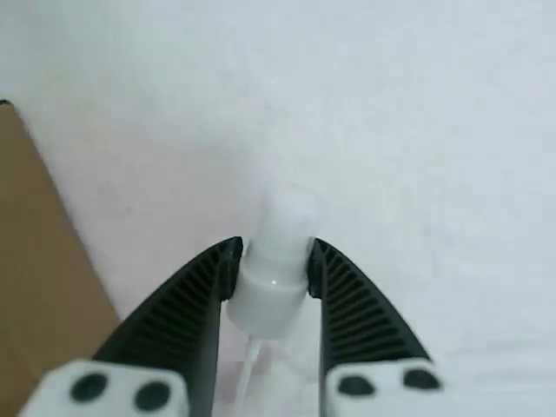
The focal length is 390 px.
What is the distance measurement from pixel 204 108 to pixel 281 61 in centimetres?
3.8

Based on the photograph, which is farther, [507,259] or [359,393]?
[507,259]

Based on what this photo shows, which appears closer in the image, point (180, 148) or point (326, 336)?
point (326, 336)

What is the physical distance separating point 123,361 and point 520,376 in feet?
0.613

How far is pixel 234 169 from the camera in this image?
17.1cm

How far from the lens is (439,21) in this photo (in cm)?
15.3

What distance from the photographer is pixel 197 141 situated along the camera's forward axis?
0.566 feet

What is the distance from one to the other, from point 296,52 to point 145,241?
0.108 m

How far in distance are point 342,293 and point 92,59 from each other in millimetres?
140

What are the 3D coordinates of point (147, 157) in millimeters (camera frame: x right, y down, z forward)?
(-61, -22, 172)

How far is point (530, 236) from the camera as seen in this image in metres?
0.172

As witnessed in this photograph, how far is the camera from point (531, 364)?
0.185 metres

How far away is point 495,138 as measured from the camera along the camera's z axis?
0.164 metres

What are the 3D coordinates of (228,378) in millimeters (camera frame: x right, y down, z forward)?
(-29, 85, 196)

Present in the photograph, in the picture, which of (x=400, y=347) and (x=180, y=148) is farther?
(x=180, y=148)

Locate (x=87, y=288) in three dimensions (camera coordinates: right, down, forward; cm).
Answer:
(-9.1, 3.6, 17.9)

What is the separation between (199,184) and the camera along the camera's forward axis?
0.570 ft

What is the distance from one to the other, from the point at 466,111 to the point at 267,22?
0.088m

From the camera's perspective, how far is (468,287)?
0.590ft

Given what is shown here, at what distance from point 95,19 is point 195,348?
14.2 centimetres

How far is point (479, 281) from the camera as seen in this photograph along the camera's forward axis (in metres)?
0.175
